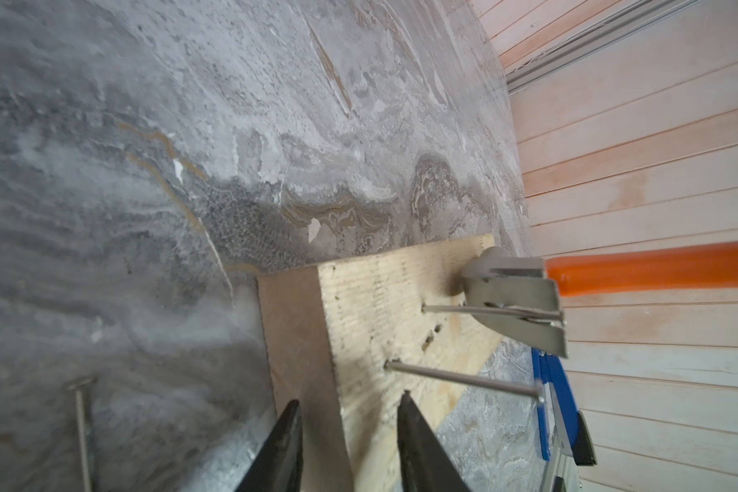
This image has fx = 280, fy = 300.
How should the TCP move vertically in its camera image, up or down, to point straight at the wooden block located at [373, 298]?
Up.

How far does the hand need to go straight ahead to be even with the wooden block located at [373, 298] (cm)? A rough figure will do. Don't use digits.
Two centimetres.

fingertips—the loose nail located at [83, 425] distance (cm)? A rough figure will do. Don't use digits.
Seven centimetres.

